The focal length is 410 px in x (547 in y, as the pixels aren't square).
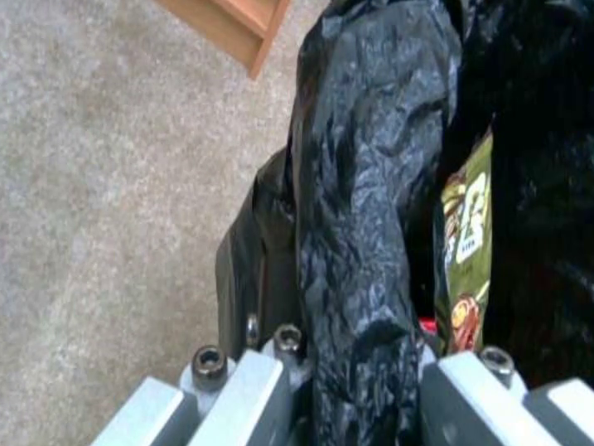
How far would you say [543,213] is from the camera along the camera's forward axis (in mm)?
199

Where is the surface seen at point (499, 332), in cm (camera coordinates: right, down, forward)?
(11.0, 4.5, 22.1)

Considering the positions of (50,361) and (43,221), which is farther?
(43,221)

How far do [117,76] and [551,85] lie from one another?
0.48 metres

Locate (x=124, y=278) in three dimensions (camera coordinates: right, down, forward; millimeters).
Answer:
(-175, 42, 405)

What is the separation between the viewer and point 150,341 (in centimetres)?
39.2

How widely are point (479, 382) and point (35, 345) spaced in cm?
37.4

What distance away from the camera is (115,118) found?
477 millimetres

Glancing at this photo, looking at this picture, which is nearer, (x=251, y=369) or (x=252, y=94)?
(x=251, y=369)

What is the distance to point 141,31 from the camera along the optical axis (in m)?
0.56

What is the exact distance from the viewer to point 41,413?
32.3 centimetres

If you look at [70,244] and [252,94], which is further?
[252,94]

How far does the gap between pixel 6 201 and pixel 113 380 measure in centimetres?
16.7

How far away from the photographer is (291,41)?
730 mm

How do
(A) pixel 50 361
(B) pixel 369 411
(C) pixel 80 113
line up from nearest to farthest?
(B) pixel 369 411 → (A) pixel 50 361 → (C) pixel 80 113

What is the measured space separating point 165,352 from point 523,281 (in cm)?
31.7

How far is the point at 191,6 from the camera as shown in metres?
0.59

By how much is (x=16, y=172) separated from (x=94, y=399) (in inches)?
7.46

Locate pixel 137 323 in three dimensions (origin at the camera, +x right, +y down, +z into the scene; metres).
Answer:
(-0.157, 0.075, 0.392)

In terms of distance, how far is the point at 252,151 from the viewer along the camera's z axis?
0.57 m

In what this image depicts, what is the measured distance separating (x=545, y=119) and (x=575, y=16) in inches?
1.36

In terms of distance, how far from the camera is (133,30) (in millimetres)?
550

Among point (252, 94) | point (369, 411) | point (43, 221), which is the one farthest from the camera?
point (252, 94)
